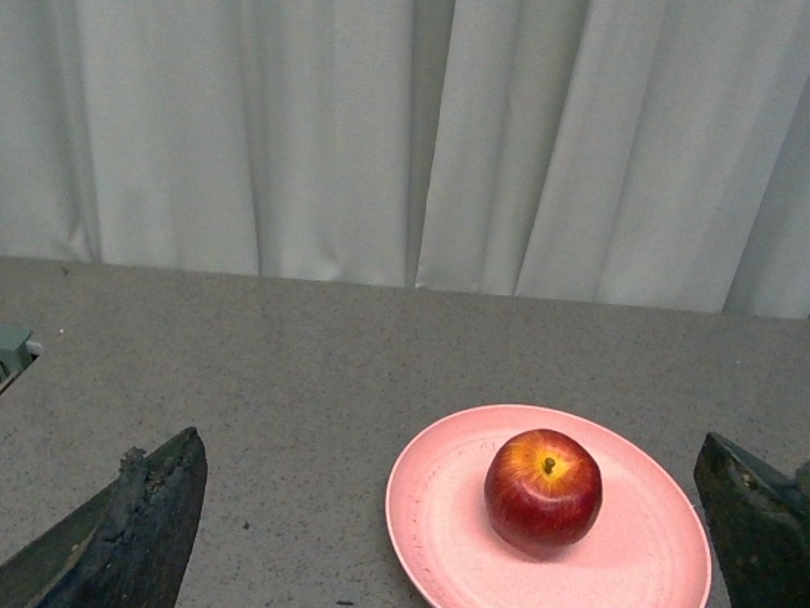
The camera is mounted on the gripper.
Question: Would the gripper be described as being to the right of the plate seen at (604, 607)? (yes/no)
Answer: No.

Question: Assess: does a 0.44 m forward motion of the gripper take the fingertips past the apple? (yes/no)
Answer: Yes.

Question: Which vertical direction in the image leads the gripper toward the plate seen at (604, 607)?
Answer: Down.

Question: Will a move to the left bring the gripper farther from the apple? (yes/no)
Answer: Yes.

